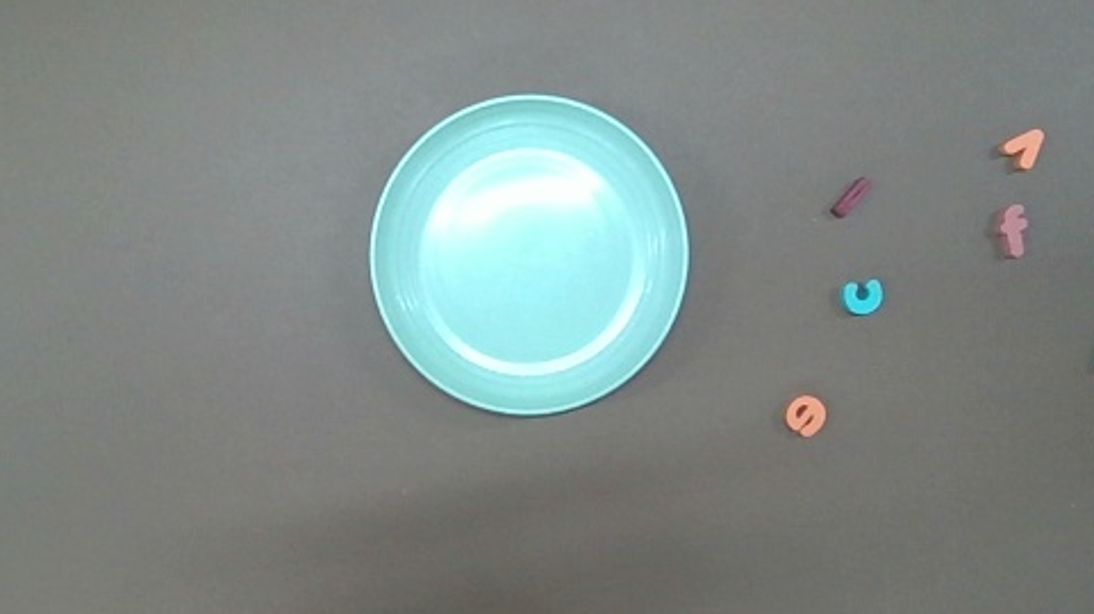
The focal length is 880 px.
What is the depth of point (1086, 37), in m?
0.559
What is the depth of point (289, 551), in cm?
59.0
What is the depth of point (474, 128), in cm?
54.9
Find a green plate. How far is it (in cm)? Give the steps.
Position in the image: (528, 237)
Edge pixels: (529, 96), (529, 415)
Size in the image = 415 - 96 = 319 px
Physical size ≈ 19.8 cm
Depth = focal length * physical size / size in the image = 880 * 19.8 / 319 = 54.6 cm
